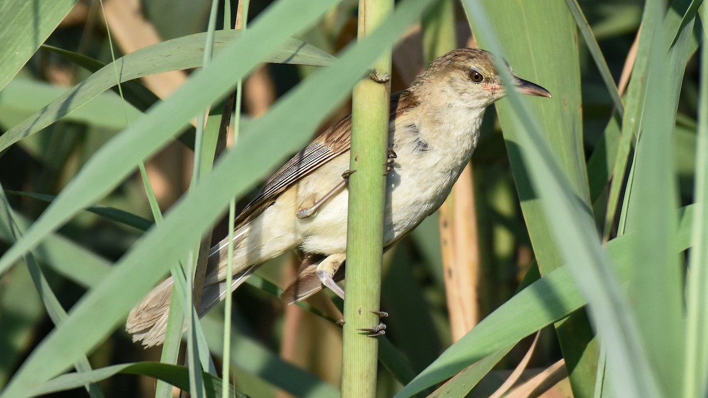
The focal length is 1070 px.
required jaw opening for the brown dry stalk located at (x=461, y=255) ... 1.5 cm.
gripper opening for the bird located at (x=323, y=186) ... 5.3 cm.
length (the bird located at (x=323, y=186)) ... 19.1 cm.
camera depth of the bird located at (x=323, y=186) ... 44.9 cm.
